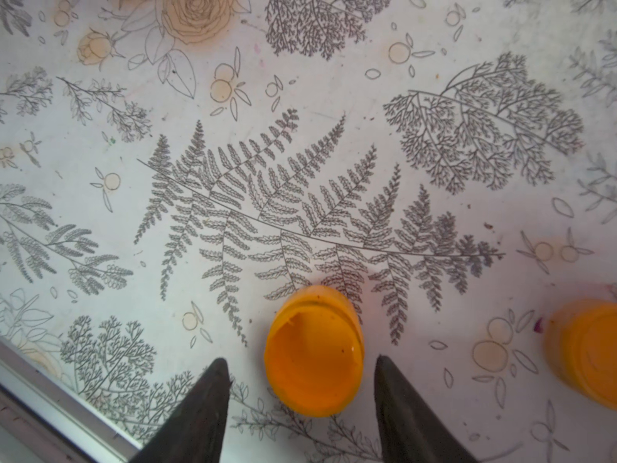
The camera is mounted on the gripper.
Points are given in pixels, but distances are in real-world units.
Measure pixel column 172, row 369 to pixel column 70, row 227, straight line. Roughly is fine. 8 centimetres
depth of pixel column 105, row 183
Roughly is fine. 12 centimetres
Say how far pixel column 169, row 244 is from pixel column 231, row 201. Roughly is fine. 3 centimetres
